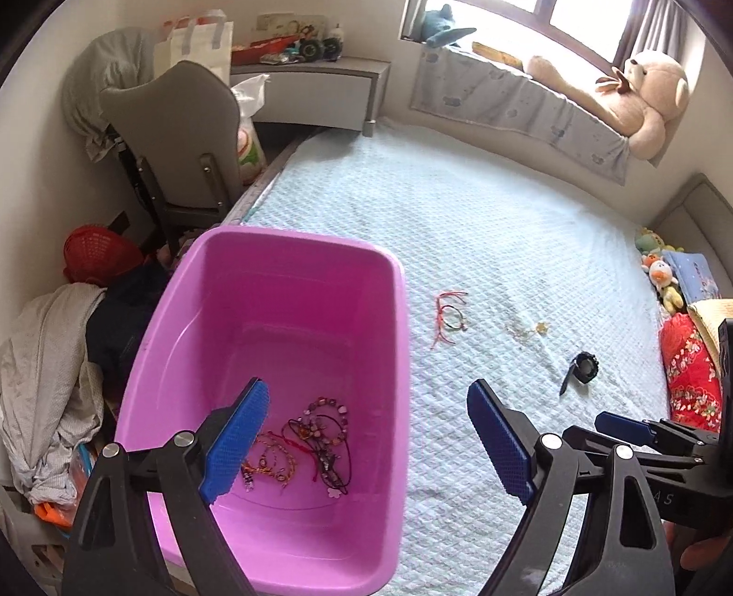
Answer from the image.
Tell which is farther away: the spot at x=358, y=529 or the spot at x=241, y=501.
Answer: The spot at x=241, y=501
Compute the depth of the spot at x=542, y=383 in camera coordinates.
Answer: 0.457 m
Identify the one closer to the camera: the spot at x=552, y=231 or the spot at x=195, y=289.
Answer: The spot at x=195, y=289
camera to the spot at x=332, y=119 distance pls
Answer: 0.750 m
